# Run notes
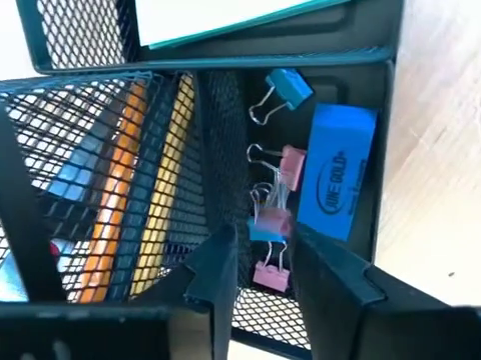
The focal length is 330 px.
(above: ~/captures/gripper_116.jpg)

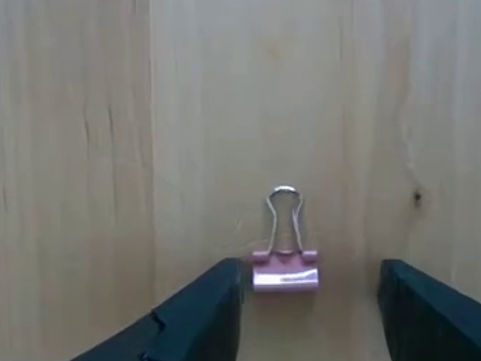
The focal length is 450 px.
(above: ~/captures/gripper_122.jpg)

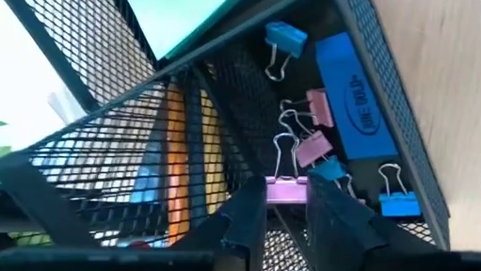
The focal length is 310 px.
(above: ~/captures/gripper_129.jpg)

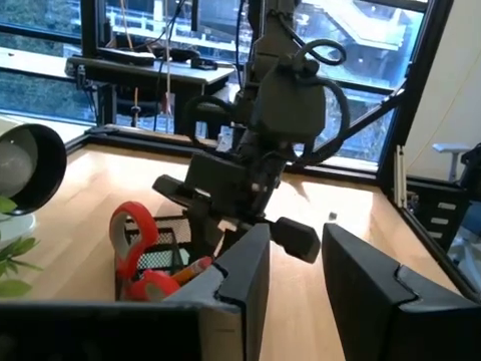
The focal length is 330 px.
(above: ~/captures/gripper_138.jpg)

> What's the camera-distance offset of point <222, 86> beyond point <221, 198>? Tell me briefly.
by 107.1 centimetres
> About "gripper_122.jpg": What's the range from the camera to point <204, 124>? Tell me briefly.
Depth: 11.5 centimetres.
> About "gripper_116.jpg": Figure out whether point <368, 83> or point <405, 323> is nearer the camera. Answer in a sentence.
That's point <405, 323>.
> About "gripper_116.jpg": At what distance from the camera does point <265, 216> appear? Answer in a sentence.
It's about 14.5 centimetres away.
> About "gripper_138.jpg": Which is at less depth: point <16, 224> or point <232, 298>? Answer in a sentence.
Point <232, 298> sits closer.
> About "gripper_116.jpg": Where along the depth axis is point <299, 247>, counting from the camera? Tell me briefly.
8.7 centimetres, roughly.
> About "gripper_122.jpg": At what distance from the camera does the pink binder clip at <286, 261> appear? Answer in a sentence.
I'd estimate 11.0 centimetres.
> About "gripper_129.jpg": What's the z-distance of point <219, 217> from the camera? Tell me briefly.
Depth: 7.3 centimetres.
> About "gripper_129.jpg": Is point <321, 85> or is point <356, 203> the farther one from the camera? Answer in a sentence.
The more distant is point <321, 85>.
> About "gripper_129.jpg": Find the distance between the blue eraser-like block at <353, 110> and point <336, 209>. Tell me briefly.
Just about 5.5 centimetres.
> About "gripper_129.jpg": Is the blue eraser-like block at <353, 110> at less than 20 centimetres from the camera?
yes
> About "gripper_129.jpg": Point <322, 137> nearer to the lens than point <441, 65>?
no
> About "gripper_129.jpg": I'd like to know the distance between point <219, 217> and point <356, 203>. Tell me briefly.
About 3.6 centimetres, straight-line.
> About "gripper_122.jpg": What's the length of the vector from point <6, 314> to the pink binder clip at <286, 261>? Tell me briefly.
About 7.3 centimetres apart.
